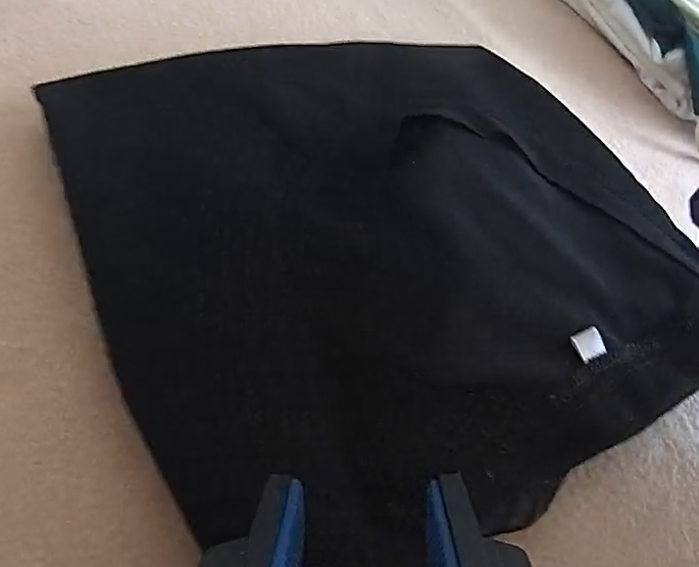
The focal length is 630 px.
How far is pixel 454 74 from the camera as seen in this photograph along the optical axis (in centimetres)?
29.4

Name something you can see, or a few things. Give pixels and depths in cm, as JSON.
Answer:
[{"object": "small white label", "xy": [586, 348], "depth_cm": 20.2}, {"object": "folded garment", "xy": [335, 264], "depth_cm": 19.4}]

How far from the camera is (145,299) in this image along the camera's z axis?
0.574 ft

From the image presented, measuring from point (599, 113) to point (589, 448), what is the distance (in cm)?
23.8

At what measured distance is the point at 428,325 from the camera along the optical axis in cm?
18.7

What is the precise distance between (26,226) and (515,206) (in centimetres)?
17.6

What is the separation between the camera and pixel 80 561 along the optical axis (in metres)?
0.13

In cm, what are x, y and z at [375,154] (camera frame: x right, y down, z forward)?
(0.9, -4.8, 22.9)

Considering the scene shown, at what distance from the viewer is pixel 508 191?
235mm

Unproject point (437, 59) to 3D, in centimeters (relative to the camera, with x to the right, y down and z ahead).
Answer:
(4.3, -11.3, 30.0)

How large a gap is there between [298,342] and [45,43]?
8.05 inches

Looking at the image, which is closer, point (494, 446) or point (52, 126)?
point (494, 446)

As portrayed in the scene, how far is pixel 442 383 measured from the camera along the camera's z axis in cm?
17.8

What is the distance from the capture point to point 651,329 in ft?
0.74

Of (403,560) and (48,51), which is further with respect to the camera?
(48,51)

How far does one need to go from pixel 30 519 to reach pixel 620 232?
0.25 metres

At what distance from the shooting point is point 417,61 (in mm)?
292

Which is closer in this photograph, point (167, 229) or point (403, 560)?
point (403, 560)
